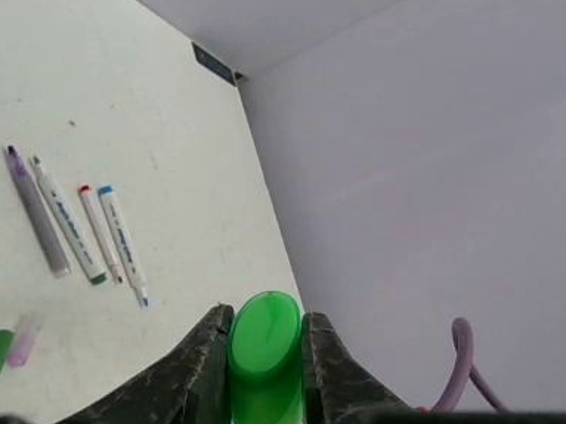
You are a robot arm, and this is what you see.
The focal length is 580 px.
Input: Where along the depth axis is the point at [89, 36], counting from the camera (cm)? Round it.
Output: 60 cm
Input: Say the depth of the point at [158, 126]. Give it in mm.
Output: 659 mm
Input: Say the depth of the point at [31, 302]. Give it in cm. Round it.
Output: 41 cm
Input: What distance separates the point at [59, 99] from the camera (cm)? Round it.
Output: 52 cm
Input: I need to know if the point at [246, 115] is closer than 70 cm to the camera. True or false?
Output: false
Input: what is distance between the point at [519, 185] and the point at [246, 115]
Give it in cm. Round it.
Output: 45 cm
